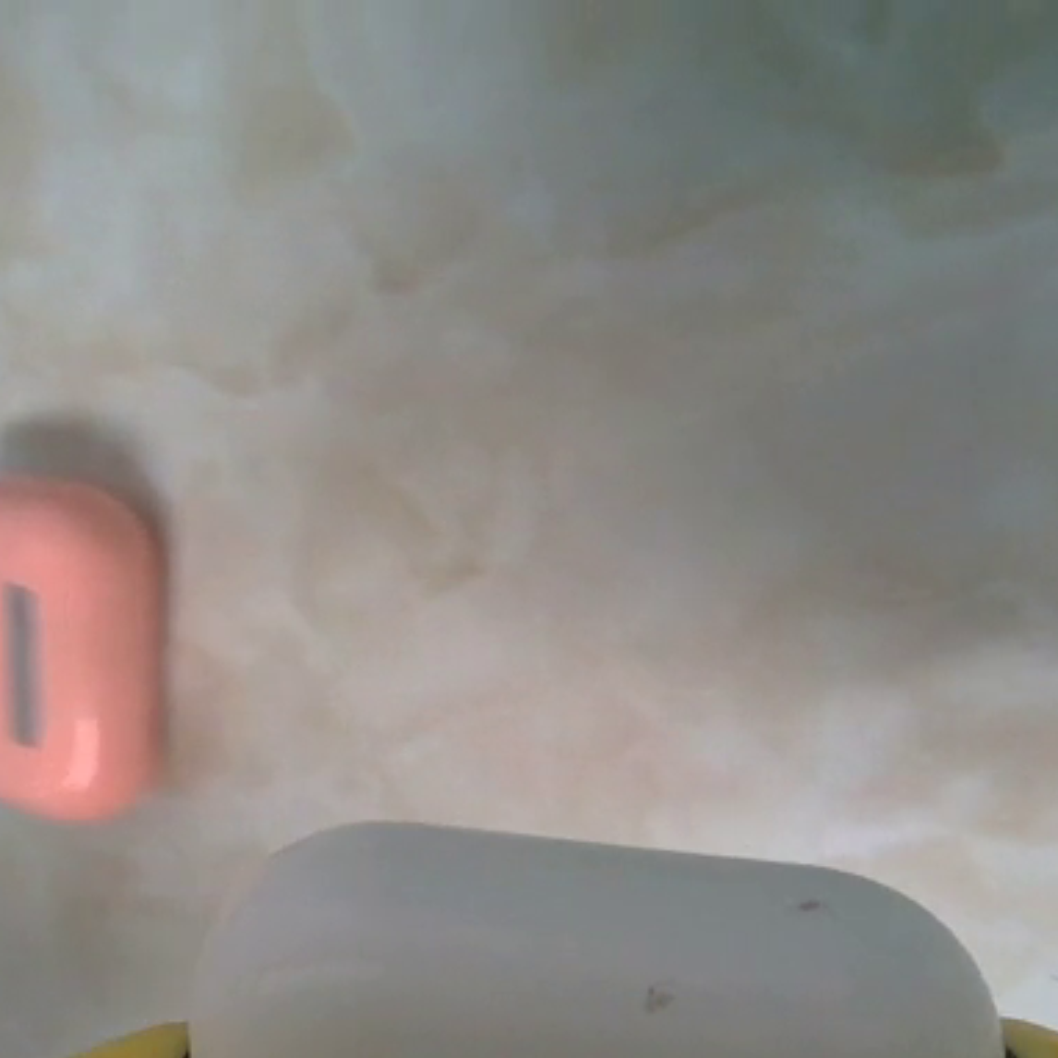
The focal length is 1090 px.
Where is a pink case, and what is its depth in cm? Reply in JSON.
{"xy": [45, 566], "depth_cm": 17.5}
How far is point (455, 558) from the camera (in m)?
0.166
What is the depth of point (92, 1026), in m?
0.222
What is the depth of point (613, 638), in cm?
15.7
